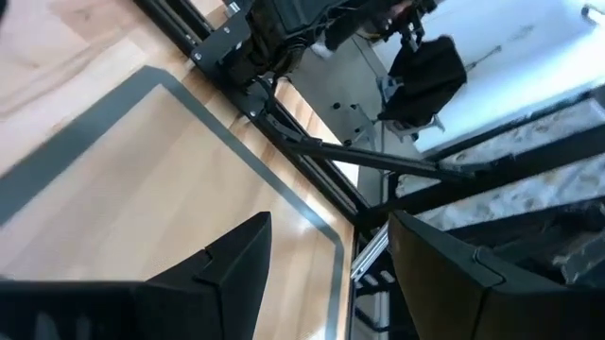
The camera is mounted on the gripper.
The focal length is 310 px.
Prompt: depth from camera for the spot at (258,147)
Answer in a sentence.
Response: It's 1.6 ft away.

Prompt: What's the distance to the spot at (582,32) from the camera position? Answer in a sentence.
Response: The depth is 10.7 ft.

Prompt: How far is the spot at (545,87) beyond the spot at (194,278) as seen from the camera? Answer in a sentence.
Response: That's about 11.0 ft.

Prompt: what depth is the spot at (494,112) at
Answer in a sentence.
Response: I'd estimate 11.7 ft.

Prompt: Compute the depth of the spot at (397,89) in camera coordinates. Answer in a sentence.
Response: It's 8.7 ft away.

